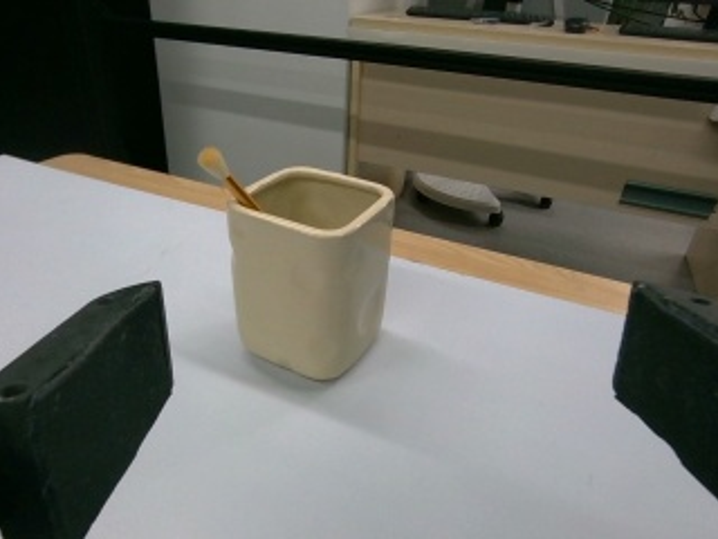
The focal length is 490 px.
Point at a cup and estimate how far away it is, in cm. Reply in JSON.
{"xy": [308, 243], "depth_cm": 25.0}
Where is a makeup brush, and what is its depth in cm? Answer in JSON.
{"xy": [212, 162], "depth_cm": 25.6}
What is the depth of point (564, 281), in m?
0.456
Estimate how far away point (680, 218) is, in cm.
125.4
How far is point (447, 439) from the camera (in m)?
0.271
